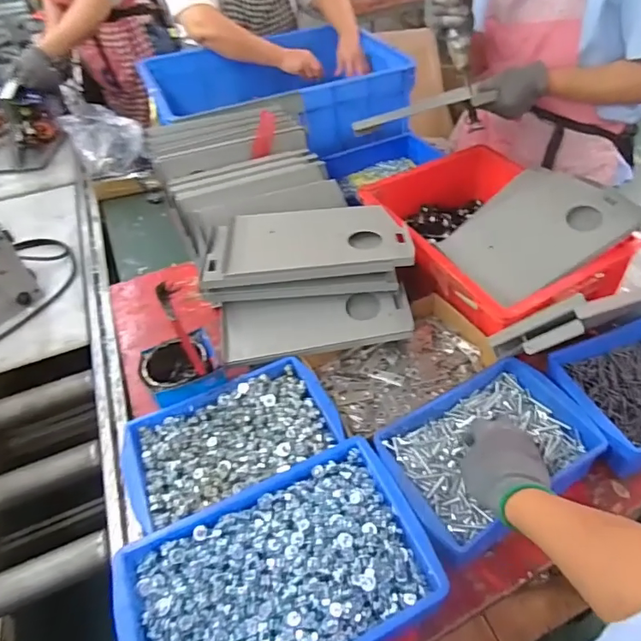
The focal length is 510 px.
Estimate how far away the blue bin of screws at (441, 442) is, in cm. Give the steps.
Opposite edges: (410, 504), (575, 403)
Actual size ≈ 25.2 cm
Apparent size = √((575 − 410)² + (504 − 403)²) = 193 px
Depth = focal length × actual size ÷ apparent size = 510 × 25.2 ÷ 193 = 66.6 cm
